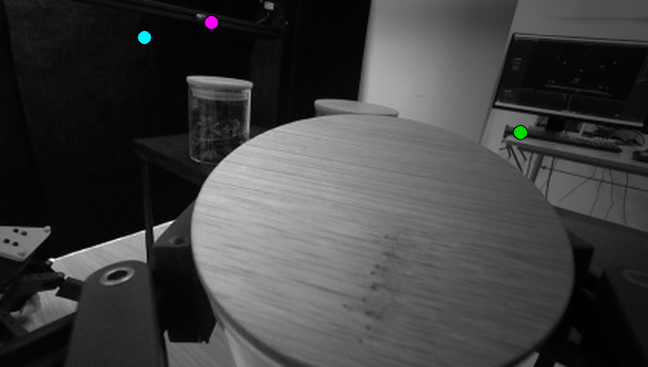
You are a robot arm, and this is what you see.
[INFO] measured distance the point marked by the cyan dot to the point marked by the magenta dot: 0.8 feet
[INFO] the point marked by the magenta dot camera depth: 4.0 feet
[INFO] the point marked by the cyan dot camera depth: 3.8 feet
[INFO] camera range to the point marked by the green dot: 5.0 feet
